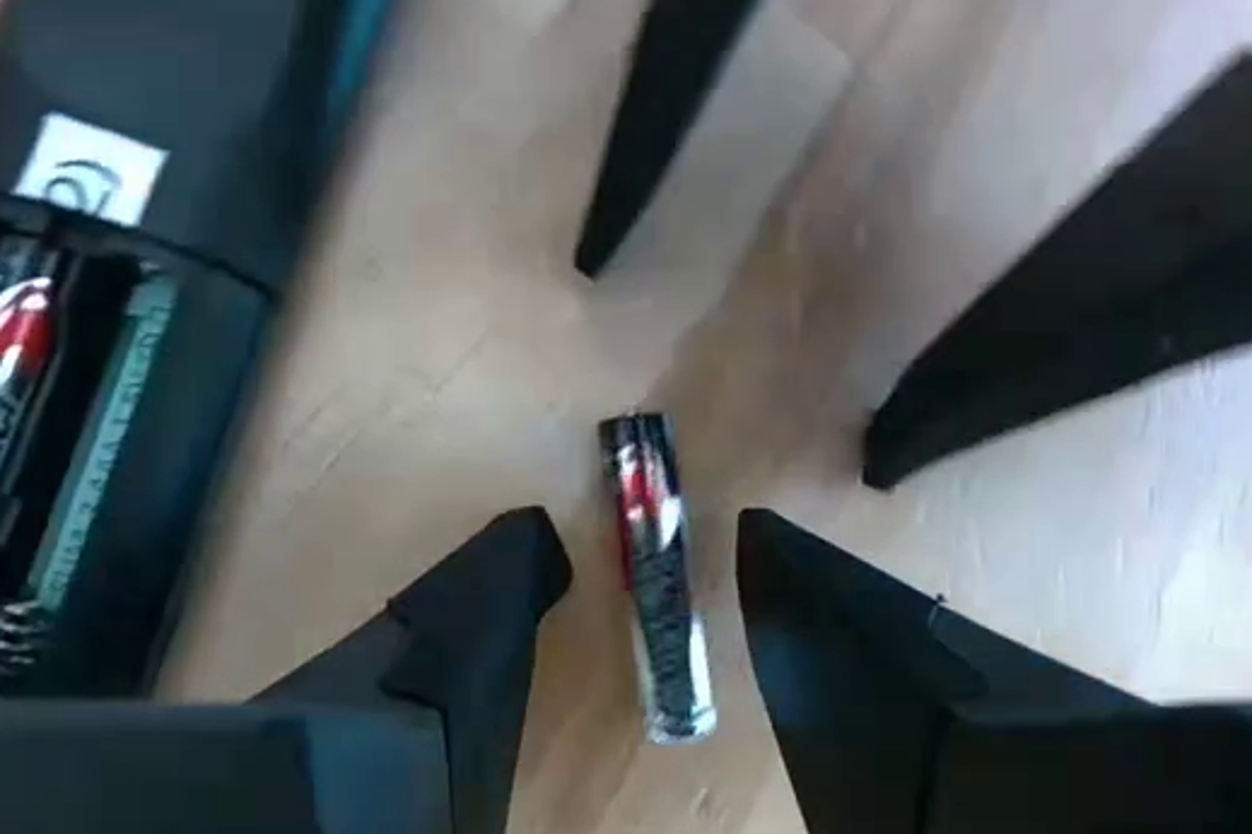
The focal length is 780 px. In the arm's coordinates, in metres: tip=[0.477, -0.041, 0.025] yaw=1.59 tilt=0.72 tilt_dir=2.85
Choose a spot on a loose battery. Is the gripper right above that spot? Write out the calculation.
Loose battery: pixel (652, 574)
Going straight down, the gripper lands at: (642, 549)
Gap right in the image ~ 0.000 m
Gap up in the image ~ -0.004 m
Image right, in the arm's axes = (cos(yaw), sin(yaw)) = (cos(1.59), sin(1.59)) = (-0.019, 1.000)
Image up, in the arm's axes = (-sin(yaw), cos(yaw)) = (-1.000, -0.019)
Move = gap right * image right + gap up * image up = 0.000 * (-0.019, 1.000) + (-0.004) * (-1.000, -0.019) = (0.004, 0.000) m
New position = tip + move = (0.477, -0.041) + (0.004, 0.000) = (0.481, -0.041) m
Length of the move = sqrt(0.004**2 + 0.000**2) = 0.004 m
Lined up (within 0.02 m)? 0.004 < 0.02, so yes
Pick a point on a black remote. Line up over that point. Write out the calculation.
Black remote: pixel (83, 336)
Going straight down, the gripper lands at: (642, 549)
Gap right in the image ~ -0.068 m
Gap up in the image ~ 0.015 m
Image right, in the arm's axes = (cos(yaw), sin(yaw)) = (cos(1.59), sin(1.59)) = (-0.019, 1.000)
Image up, in the arm's axes = (-sin(yaw), cos(yaw)) = (-1.000, -0.019)
Move = gap right * image right + gap up * image up = -0.068 * (-0.019, 1.000) + 0.015 * (-1.000, -0.019) = (-0.014, -0.068) m
New position = tip + move = (0.477, -0.041) + (-0.014, -0.068) = (0.463, -0.109) m
Length of the move = sqrt((-0.014)**2 + (-0.068)**2) = 0.069 m
Already lined up (within 0.02 m)? 0.069 >= 0.02, so no
